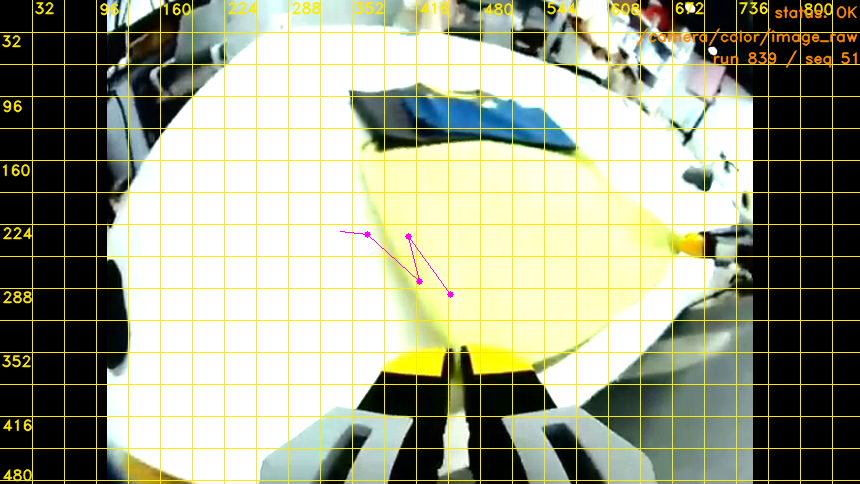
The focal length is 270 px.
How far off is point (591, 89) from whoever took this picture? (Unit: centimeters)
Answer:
91.1
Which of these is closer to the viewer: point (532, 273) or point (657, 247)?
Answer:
point (532, 273)
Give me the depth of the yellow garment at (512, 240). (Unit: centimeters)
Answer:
22.4
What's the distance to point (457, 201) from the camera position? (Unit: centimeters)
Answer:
24.2
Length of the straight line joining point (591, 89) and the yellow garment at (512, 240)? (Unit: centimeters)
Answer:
117.8
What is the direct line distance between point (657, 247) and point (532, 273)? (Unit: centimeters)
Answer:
22.9
